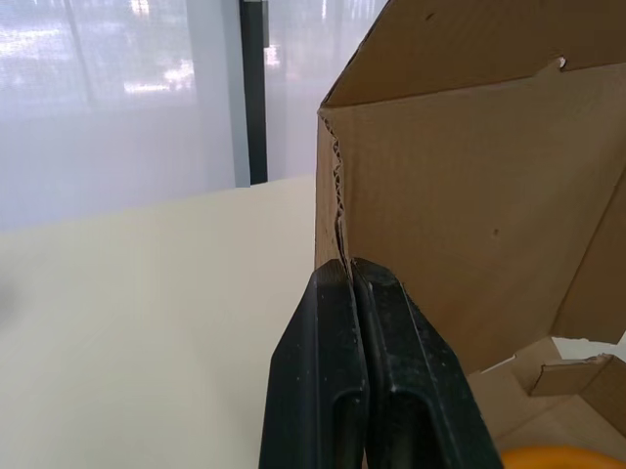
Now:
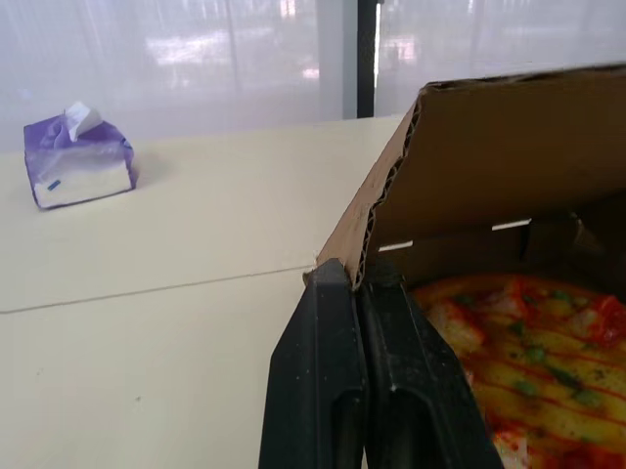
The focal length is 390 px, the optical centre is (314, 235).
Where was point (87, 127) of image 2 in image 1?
out of view
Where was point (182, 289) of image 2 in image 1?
out of view
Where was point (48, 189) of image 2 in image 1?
out of view
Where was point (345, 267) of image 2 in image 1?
on the gripper
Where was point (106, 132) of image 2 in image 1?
out of view
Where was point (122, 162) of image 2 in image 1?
out of view
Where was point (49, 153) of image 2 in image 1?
out of view
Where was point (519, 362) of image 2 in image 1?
out of view
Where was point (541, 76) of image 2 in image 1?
on the gripper
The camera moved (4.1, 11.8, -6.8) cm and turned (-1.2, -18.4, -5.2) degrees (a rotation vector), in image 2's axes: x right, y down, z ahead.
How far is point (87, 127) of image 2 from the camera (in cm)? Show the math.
In image 1: out of view, so can't triangulate
Depth ≈ 43.0 cm
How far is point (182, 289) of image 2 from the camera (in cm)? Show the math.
In image 1: out of view, so can't triangulate
Depth ≈ 27.8 cm
